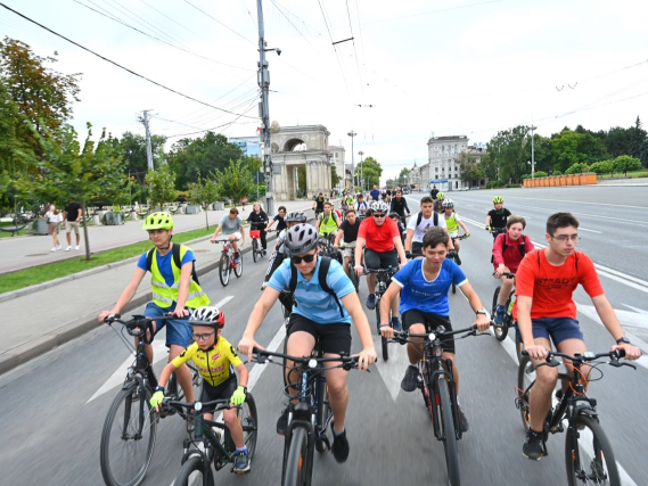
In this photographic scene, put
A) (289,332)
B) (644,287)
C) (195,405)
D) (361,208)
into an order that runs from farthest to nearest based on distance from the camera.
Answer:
1. (361,208)
2. (644,287)
3. (289,332)
4. (195,405)

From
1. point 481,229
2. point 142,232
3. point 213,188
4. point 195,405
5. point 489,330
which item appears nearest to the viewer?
point 195,405

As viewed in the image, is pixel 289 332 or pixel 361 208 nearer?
pixel 289 332

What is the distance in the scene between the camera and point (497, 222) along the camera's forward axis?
9299 millimetres

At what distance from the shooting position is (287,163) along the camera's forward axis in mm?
78852

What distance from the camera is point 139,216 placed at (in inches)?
1572

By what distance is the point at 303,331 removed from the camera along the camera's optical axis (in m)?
3.52

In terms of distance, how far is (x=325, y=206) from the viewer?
11.5m

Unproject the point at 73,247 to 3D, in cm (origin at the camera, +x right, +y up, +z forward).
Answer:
(-1017, -18, 1795)

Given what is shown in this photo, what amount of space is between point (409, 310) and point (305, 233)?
145 cm

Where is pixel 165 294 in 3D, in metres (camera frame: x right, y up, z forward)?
(-1.52, -0.49, 4.24)

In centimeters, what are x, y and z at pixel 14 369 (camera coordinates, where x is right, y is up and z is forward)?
(-414, -169, 592)

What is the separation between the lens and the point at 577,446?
285 centimetres

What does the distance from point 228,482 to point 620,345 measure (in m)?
2.93

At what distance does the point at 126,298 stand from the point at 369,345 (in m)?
2.40

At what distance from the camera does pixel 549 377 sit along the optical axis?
3.08m

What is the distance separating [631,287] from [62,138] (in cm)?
1505

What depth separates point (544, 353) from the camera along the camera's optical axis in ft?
9.70

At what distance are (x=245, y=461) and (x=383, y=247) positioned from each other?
4.48 m

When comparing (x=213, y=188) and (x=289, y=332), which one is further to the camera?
(x=213, y=188)

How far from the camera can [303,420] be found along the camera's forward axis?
2.86 metres

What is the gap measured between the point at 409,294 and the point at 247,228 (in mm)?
21331

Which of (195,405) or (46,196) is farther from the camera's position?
(46,196)
